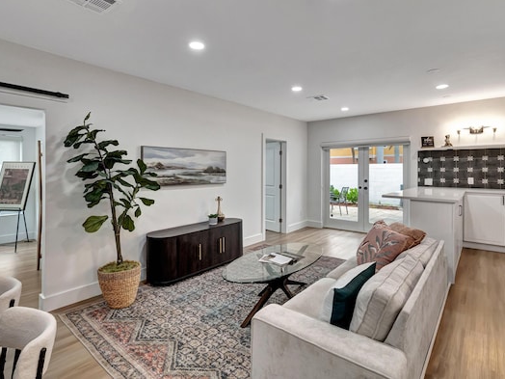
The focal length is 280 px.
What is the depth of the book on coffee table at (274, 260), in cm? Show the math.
Endpoints: (260, 257), (291, 263)
True size ≈ 34.1 cm
Size in pixels = √((291 - 260)² + (263 - 257)²) = 32 px
Depth = focal length × true size / size in pixels = 280 × 34.1 / 32 = 298.4 cm
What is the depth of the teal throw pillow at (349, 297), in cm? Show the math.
Endpoints: (370, 262), (338, 327)
True size ≈ 38.0 cm
Size in pixels = √((370 - 338)² + (327 - 262)²) = 72 px
Depth = focal length × true size / size in pixels = 280 × 38.0 / 72 = 147.8 cm
